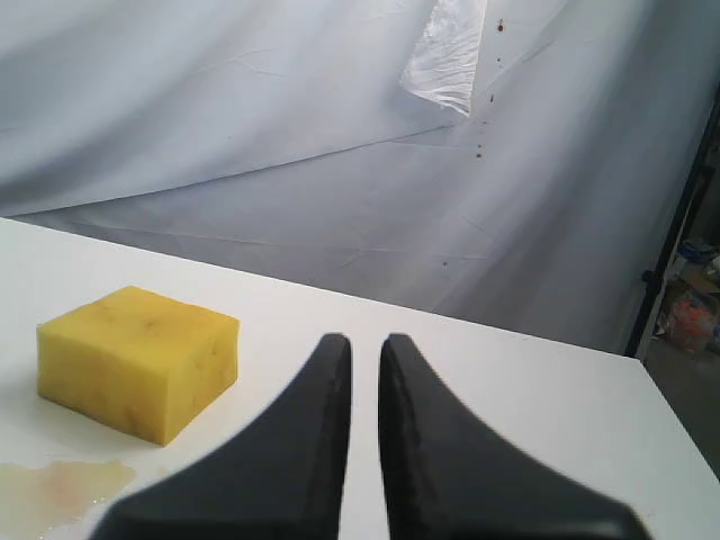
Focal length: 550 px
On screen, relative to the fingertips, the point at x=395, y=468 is lower.
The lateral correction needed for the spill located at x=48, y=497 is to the left.
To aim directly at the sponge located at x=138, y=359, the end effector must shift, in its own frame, down.
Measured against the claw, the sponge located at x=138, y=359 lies left.
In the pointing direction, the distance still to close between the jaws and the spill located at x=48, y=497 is 17.9 cm.
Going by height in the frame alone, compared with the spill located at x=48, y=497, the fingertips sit higher.
